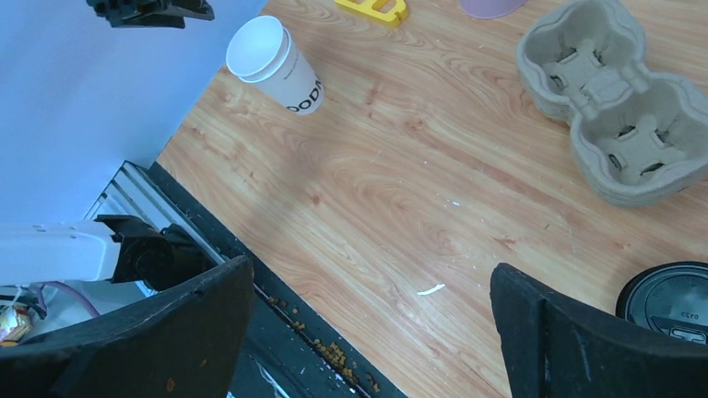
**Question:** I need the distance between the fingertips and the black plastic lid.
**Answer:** 292 mm in a straight line.

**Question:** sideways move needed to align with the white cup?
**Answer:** For the white cup: 148 mm left.

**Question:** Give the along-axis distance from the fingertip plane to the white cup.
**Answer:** 387 mm ahead.

